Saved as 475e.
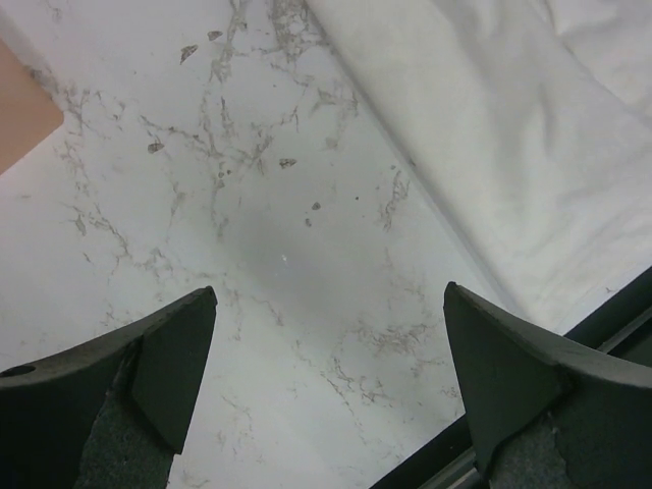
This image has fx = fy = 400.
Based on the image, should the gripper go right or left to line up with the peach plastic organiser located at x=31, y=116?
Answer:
left
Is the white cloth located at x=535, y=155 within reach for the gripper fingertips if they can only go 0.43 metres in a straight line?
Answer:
yep
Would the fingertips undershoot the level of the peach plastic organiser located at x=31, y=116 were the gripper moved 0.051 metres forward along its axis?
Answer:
yep
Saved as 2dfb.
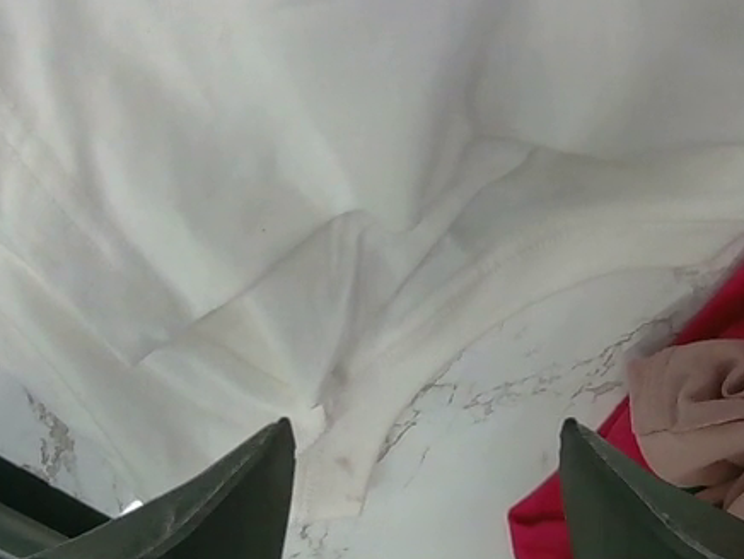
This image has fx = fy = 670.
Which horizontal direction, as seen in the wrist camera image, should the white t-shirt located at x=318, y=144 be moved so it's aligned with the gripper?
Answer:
right
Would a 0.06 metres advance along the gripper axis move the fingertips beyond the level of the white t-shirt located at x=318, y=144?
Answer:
nope
